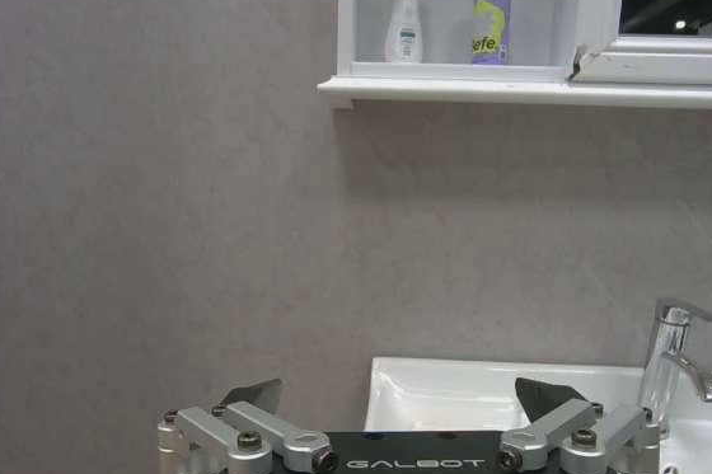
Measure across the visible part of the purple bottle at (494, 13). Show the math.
Real span: about 4.0 cm
Edge pixels: (475, 13), (508, 14)
Apparent span = sqrt((508 - 475)^2 + (14 - 13)^2) = 33 px
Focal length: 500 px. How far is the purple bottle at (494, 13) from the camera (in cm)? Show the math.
Depth = focal length * real span / apparent span = 500 * 4.0 / 33 = 60.6 cm
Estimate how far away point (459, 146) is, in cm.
71.3
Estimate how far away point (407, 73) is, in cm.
60.3
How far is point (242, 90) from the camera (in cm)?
71.5
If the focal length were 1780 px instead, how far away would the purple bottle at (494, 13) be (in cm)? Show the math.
Depth = focal length * real span / apparent span = 1780 * 4.0 / 33 = 215.8 cm
